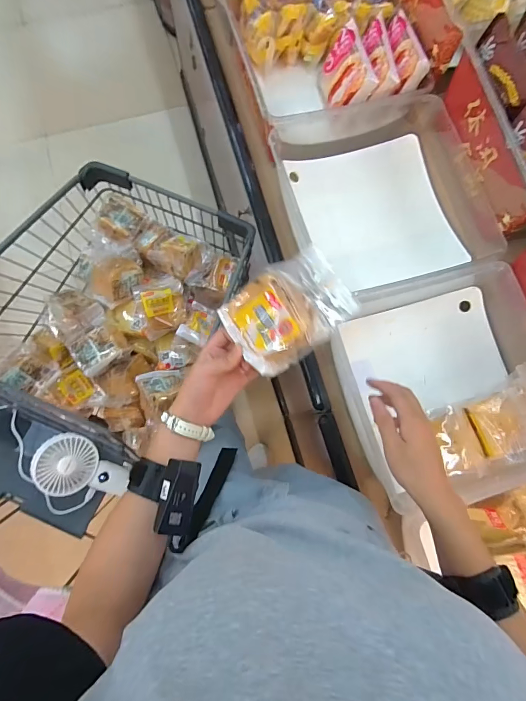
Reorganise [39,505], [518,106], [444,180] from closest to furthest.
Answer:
1. [518,106]
2. [39,505]
3. [444,180]

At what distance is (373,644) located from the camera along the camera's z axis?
0.639ft

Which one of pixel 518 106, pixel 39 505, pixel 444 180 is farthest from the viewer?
pixel 444 180

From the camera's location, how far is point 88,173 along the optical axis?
716mm

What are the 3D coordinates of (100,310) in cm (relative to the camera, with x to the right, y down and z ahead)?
(-33.9, -8.3, 76.0)

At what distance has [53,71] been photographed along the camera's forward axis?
5.816ft

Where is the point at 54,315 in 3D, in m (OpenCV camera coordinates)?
(-0.428, -0.072, 0.745)

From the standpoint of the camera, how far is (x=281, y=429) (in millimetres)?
1296

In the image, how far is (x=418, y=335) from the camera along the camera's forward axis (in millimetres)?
598

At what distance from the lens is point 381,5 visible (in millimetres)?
626

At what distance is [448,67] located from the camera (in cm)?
60.0

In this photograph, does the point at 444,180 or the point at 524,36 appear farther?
the point at 444,180

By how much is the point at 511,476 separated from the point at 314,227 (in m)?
0.481

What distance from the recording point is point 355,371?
61.0 centimetres

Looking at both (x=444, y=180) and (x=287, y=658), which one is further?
(x=444, y=180)

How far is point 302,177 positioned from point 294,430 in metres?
0.850

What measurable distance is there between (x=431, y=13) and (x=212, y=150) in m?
0.887

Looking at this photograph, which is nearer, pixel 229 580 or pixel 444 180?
pixel 229 580

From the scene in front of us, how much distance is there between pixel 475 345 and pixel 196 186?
1305 mm

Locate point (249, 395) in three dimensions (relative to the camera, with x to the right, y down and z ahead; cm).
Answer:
(-5.0, 17.0, 136.2)

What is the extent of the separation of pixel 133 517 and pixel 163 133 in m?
1.611

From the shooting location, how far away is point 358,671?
183 mm

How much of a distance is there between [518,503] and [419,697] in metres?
0.443
